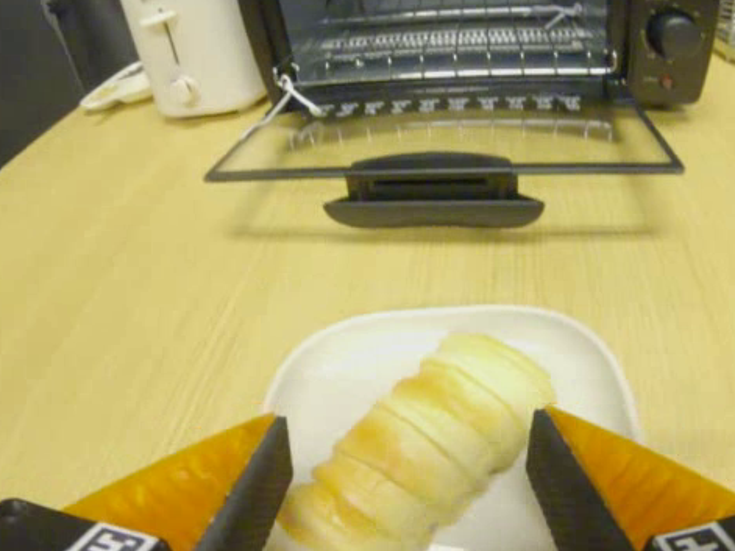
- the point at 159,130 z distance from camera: 44.9 centimetres
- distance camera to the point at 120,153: 43.0 centimetres
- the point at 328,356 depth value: 22.2 centimetres
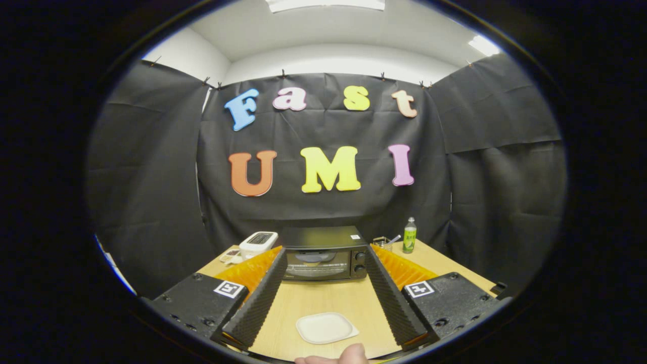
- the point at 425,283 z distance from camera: 6.5 centimetres
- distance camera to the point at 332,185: 96.4 centimetres
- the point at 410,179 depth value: 97.7 centimetres
